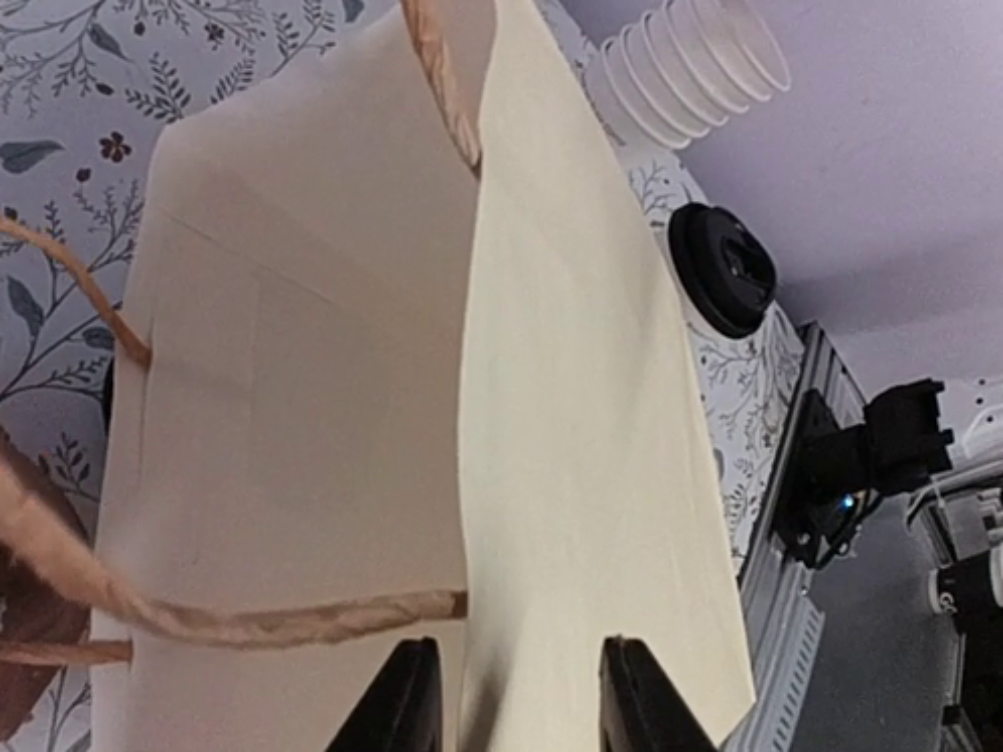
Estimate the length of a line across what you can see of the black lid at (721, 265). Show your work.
True size ~ 8.5 cm
Edge pixels: (680, 208), (761, 321)
Size in the image = sqrt((761 - 680)**2 + (321 - 208)**2) = 139 px
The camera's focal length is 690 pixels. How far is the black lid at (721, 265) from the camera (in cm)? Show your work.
Depth = focal length * true size / size in the image = 690 * 8.5 / 139 = 42.2 cm
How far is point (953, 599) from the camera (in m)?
0.725
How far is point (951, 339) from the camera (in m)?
0.707
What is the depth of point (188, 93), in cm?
32.8
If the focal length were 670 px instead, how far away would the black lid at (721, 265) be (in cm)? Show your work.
Depth = focal length * true size / size in the image = 670 * 8.5 / 139 = 41.0 cm
